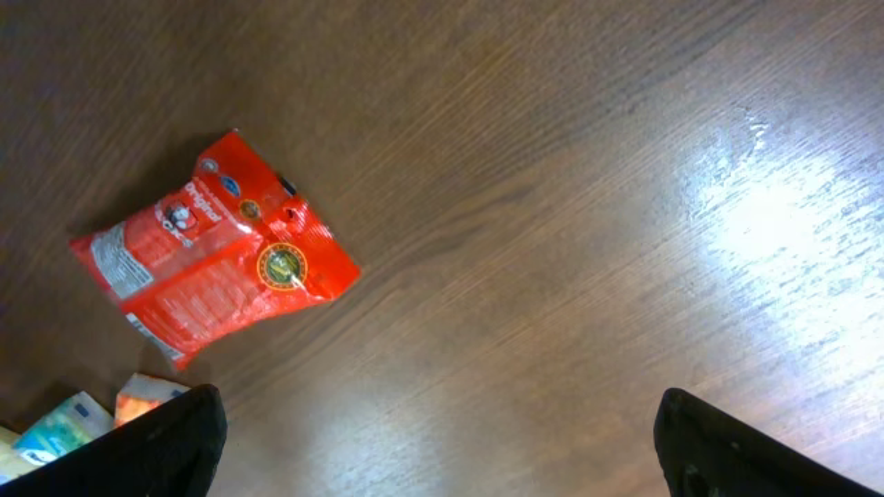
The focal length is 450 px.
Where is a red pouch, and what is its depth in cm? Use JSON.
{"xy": [225, 257], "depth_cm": 25.4}
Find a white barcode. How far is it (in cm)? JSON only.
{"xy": [160, 344], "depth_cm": 29.0}
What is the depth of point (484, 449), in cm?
34.2
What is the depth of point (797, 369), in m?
0.290
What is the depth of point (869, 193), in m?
0.243
